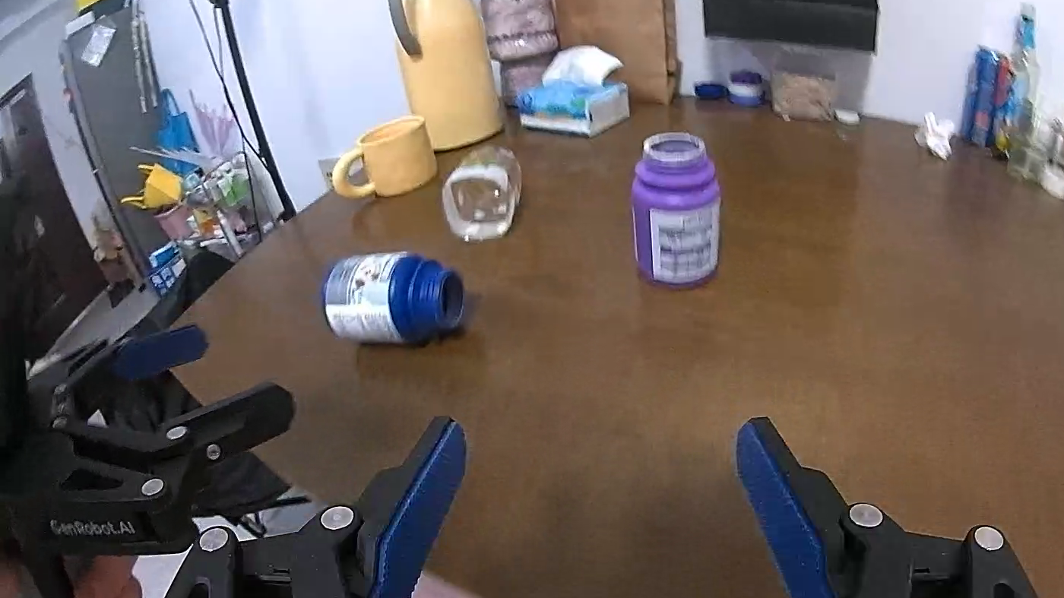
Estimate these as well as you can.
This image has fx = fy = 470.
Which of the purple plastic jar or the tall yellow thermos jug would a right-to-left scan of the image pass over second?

the tall yellow thermos jug

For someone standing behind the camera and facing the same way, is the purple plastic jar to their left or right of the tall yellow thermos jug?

right

